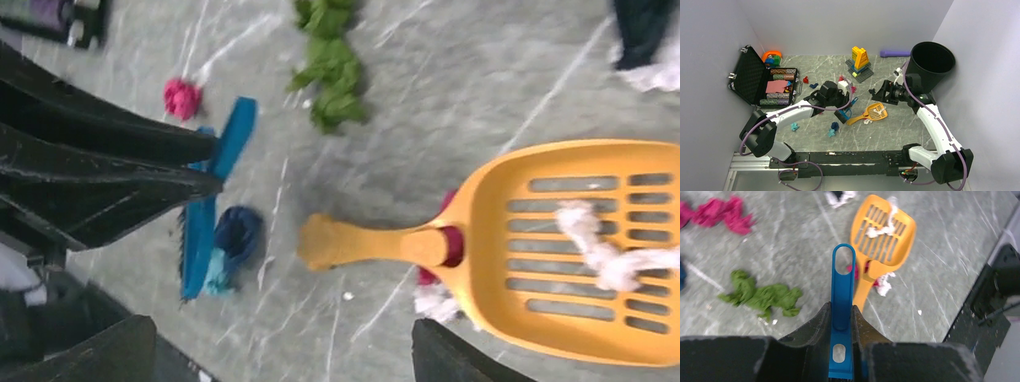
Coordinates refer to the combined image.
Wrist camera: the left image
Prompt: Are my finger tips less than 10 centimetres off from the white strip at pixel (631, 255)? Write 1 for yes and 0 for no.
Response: 0

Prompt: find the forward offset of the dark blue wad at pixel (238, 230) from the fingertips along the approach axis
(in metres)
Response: Looks like 0.212 metres.

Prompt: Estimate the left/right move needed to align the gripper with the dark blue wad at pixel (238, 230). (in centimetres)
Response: 4.6 centimetres to the left, roughly.

